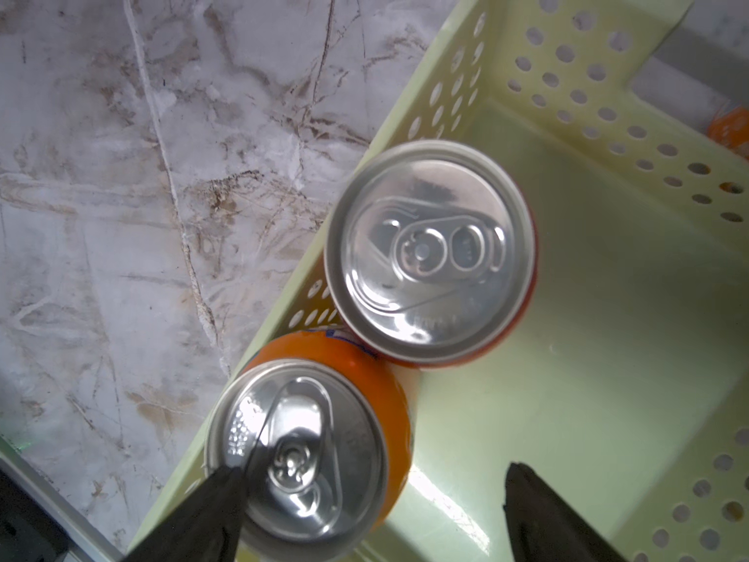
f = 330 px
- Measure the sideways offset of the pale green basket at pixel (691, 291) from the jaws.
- 167 millimeters to the right.
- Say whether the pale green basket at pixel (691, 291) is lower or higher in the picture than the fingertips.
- Higher.
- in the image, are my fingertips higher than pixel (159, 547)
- Yes.
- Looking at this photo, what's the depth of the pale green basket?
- 175 millimeters.
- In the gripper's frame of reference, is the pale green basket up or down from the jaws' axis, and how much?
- 10 millimeters up.
